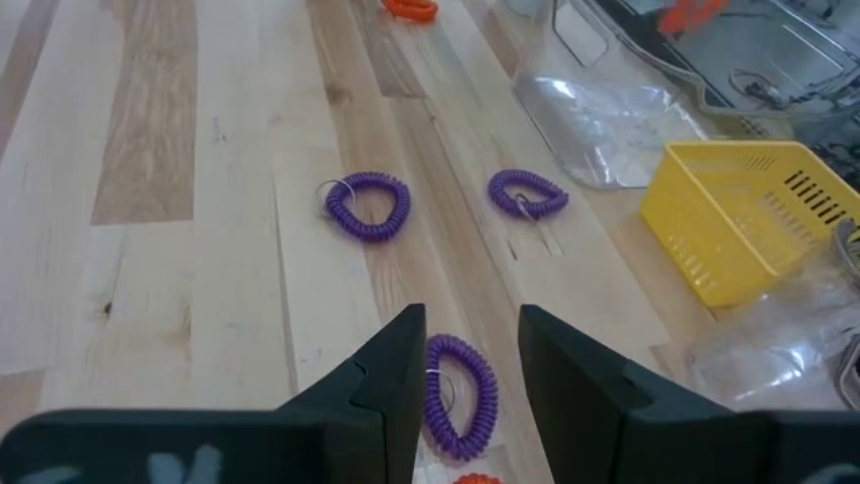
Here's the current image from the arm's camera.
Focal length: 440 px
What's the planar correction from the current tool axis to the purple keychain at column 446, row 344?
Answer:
Left 0.1in, down 2.6in.
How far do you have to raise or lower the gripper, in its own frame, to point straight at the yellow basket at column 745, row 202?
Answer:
Down 1.4in.
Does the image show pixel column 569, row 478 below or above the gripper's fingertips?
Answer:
Below.
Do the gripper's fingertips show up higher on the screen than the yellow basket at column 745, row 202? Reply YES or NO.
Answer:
NO.
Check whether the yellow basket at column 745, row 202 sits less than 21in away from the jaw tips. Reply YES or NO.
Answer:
YES.
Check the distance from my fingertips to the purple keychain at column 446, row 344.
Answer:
4.3in.
